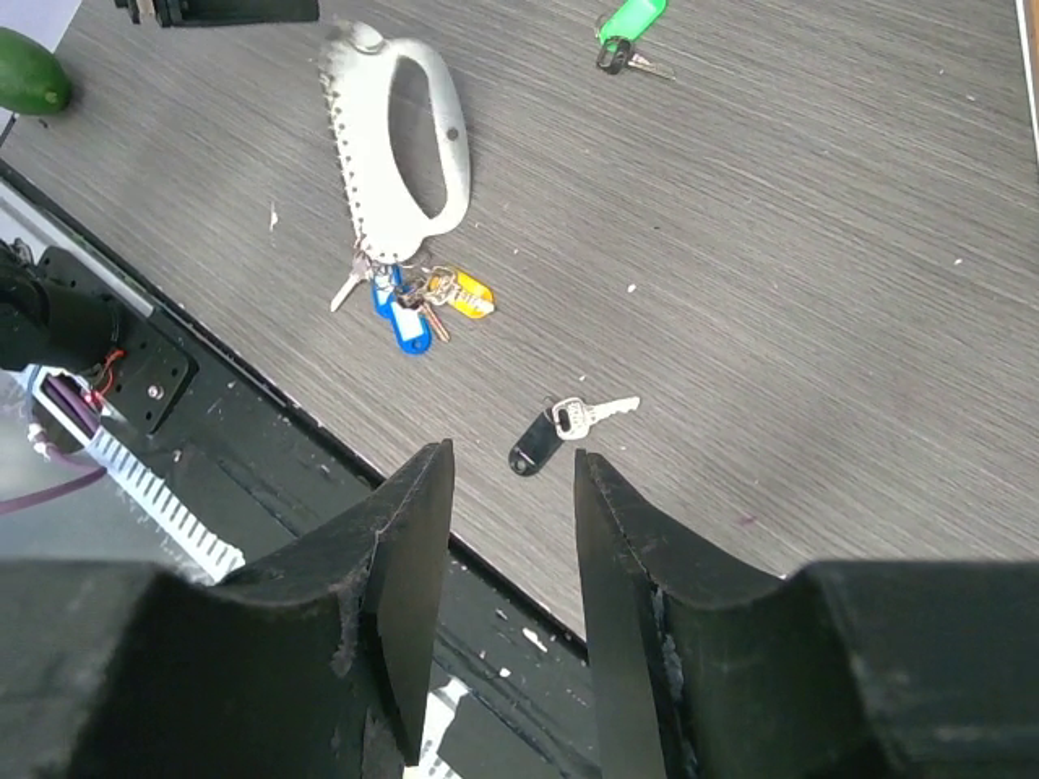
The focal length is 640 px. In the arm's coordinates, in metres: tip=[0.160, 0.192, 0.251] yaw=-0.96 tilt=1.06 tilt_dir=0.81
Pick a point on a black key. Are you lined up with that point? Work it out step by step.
Black key: at (536, 442)
Spot straight below the gripper: (652, 479)
Gap right in the image ≈ -0.069 m
Gap up in the image ≈ 0.023 m
Image right, in the arm's axes = (cos(yaw), sin(yaw)) = (cos(-0.96), sin(-0.96)) = (0.574, -0.819)
Image up, in the arm's axes = (-sin(yaw), cos(yaw)) = (0.819, 0.574)
Move = gap right × image right + gap up × image up = -0.069 × (0.574, -0.819) + 0.023 × (0.819, 0.574) = (-0.021, 0.070) m
New position = tip + move = (0.160, 0.192) + (-0.021, 0.070) = (0.139, 0.262) m
Distance to move = √((-0.021)² + 0.070²) = 0.073 m
Lined up (within 0.02 m)? 0.073 ≥ 0.02, so no
